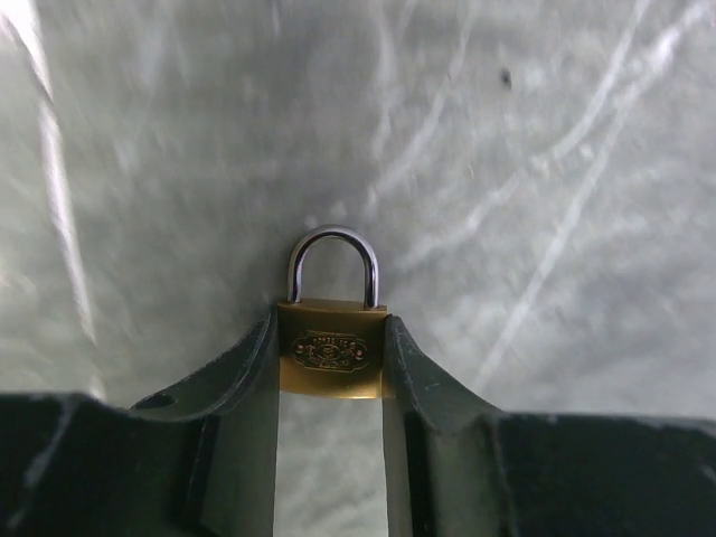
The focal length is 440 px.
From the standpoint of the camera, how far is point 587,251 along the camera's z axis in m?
0.225

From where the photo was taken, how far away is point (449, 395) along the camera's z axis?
8.5 centimetres

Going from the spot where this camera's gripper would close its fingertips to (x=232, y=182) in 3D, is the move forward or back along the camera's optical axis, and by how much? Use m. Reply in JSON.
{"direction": "back", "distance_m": 0.020}

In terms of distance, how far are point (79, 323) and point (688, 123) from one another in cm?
28.2

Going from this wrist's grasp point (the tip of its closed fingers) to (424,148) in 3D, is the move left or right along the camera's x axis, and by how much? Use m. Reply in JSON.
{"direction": "right", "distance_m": 0.030}

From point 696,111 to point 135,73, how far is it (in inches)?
10.06

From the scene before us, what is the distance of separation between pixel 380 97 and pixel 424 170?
32mm

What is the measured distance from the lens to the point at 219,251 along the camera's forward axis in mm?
136

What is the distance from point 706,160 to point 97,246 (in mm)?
299

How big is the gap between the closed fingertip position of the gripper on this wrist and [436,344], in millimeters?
67

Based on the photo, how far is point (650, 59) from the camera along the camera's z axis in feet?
0.623

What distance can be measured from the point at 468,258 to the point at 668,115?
12.8 cm

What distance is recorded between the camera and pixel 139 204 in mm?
120

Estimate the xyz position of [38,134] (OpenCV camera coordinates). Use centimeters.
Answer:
(-7.6, -3.3, 10.4)

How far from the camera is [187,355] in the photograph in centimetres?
14.5

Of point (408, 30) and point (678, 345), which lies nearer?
point (408, 30)

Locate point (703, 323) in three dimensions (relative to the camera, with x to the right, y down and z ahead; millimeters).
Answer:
(266, 40, 333)

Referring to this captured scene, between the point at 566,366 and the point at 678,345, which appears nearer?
the point at 566,366

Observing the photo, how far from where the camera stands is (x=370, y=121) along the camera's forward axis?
0.142 m

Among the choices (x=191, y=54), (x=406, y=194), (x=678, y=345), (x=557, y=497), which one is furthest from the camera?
(x=678, y=345)

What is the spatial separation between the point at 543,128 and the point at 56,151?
16.8 centimetres

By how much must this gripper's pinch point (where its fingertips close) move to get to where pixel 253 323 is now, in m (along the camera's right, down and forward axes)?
(-0.030, 0.001, 0.002)

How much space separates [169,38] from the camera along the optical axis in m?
0.108

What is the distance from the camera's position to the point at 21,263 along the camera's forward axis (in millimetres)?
113

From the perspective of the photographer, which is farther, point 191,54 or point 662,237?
point 662,237

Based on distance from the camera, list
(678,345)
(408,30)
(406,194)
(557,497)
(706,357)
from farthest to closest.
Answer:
(706,357) → (678,345) → (406,194) → (408,30) → (557,497)

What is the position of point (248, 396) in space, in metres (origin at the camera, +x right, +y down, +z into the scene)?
(-0.019, 0.023, 0.079)
